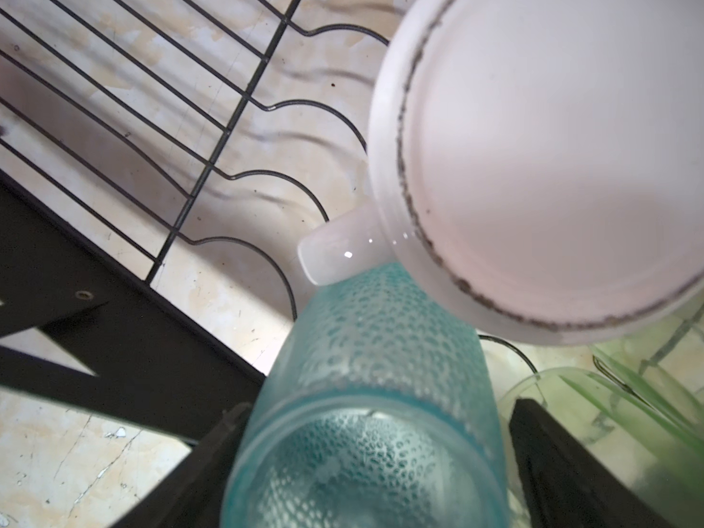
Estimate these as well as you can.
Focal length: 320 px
How far off are the gripper fingertips from the white mug at (580, 153)?
a) 1 inch b) 3 inches c) 5 inches d) 2 inches
-> b)
